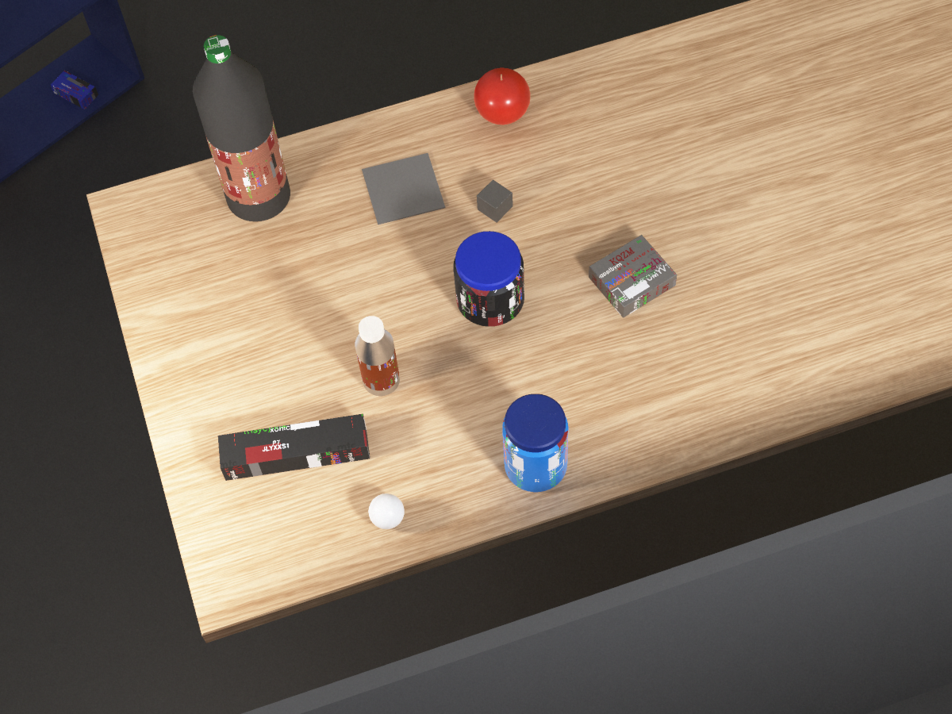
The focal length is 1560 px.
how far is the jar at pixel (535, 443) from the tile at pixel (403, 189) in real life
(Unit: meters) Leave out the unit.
0.49

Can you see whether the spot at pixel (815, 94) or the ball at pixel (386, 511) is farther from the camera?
spot at pixel (815, 94)

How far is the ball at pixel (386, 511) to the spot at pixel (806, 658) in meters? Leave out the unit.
0.62

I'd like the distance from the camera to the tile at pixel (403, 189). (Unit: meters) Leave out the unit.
2.12

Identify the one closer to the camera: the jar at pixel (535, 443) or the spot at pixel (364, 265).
jar at pixel (535, 443)

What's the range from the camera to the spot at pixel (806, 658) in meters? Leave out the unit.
2.06

